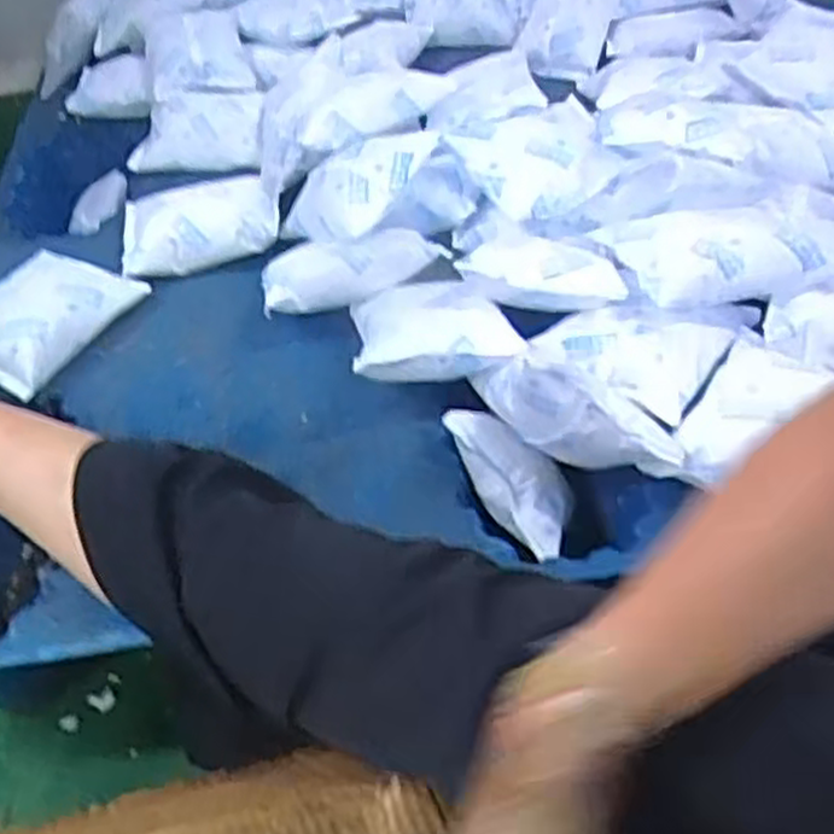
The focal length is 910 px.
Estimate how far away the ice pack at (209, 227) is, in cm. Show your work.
Endpoints: (122, 247), (278, 207)
Real size ≈ 15.4 cm
Size in pixels = √((278 - 122)² + (247 - 207)²) = 161 px
Distance from the camera = focal length × real size / size in pixels = 910 × 15.4 / 161 = 87.0 cm
